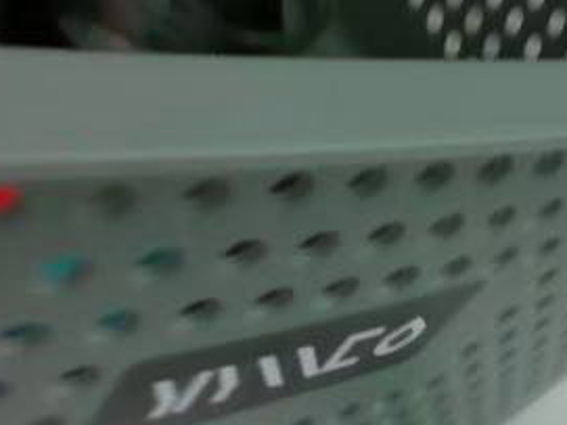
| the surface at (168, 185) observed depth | 0.109 m. |
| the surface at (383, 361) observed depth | 0.181 m. |
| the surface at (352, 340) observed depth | 0.166 m. |
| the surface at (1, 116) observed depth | 0.086 m. |
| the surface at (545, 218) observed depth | 0.166 m. |
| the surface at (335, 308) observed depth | 0.153 m. |
